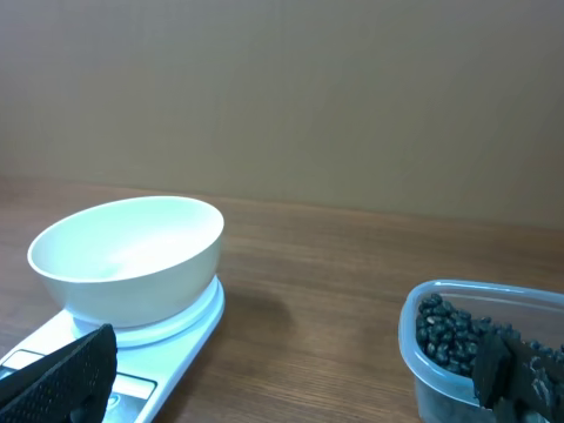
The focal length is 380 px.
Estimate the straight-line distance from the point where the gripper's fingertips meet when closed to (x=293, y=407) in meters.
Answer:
0.235

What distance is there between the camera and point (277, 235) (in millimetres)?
560

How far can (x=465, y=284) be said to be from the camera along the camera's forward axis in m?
0.308

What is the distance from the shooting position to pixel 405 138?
1.847ft

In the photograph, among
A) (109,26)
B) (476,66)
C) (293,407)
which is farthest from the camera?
(109,26)

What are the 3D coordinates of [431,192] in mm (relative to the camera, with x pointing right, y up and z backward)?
(235, 30, -584)

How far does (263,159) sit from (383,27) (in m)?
0.275

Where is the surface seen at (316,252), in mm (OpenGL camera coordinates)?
(47, -54, -513)

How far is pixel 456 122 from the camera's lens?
53.2 centimetres

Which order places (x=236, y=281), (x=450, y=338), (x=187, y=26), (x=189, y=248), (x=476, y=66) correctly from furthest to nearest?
(x=187, y=26)
(x=476, y=66)
(x=236, y=281)
(x=189, y=248)
(x=450, y=338)

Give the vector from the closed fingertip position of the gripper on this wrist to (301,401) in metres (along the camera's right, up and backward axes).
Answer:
(0.011, -0.116, -0.207)

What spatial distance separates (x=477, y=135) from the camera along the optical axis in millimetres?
529

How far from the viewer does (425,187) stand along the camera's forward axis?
584 mm

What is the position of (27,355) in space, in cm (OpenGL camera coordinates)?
(-21.4, -12.1, -33.0)

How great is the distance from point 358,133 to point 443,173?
142 mm

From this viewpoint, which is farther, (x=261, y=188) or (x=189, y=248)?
(x=261, y=188)

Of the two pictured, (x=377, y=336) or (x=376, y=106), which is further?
(x=376, y=106)

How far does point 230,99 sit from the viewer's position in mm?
628

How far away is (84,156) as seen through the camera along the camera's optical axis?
779mm

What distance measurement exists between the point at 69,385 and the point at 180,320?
0.880 feet

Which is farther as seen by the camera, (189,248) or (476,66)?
(476,66)

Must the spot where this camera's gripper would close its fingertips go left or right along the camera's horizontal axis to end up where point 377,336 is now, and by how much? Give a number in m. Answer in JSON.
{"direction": "right", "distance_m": 0.088}

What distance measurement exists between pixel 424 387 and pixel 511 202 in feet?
1.337

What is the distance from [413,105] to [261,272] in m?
0.321

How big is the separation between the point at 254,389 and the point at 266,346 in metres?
0.049

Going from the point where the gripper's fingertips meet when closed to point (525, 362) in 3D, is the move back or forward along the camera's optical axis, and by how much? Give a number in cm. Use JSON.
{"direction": "back", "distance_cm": 1.9}

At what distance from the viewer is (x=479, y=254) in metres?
0.488
